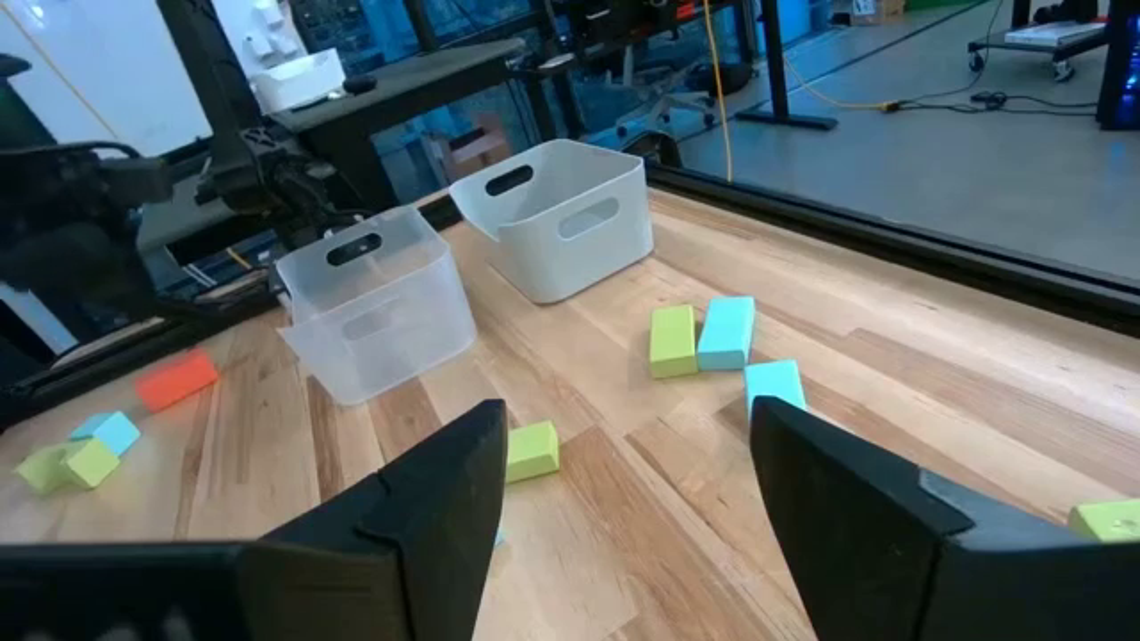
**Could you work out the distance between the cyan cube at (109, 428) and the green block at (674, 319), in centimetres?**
Approximately 48.5 centimetres

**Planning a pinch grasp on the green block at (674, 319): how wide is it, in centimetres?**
Approximately 2.9 centimetres

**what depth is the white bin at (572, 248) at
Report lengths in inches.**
Approximately 18.8 inches

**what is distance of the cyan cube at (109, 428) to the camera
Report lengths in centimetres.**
Approximately 48.8 centimetres

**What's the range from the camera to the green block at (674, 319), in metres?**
Approximately 0.401 metres

